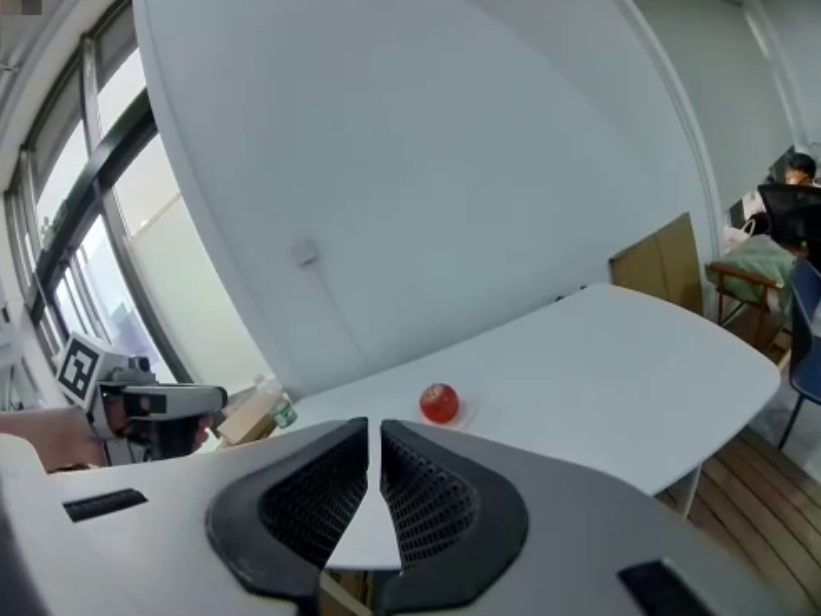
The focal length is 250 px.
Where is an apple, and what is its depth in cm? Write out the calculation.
Position in the image: (438, 402)
Opposite edges: (418, 404), (460, 404)
Size in pixels = 460 − 418 = 42 px
True size ≈ 8.1 cm
Depth = focal length × true size / size in pixels = 250 × 8.1 / 42 = 48.2 cm
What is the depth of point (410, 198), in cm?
80.0
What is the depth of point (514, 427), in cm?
38.1
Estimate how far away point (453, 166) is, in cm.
76.7
